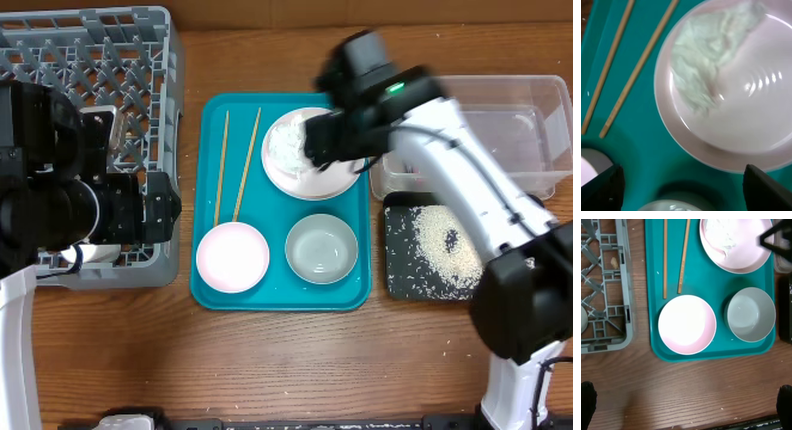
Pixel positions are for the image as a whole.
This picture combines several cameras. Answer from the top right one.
Find the depth of the white paper wad at (705, 58). I need it in centimetres.

21.5

How much approach distance remains between the fingertips and the chopsticks at (638, 71) (centimetres)?

16.6

Where does the pink plate at (779, 111) sit laterally compared with the fingertips (centimetres)? Use signs: + is right.

+10.0

Relative to my fingertips, how far to the side is the chopsticks at (638, 71) (centimetres)? Count right as positive.

-5.8

left or right of the gripper, the white paper wad at (705, 58)?

right

What depth does the camera see the pink plate at (779, 111) at (centimetres)?

19.9

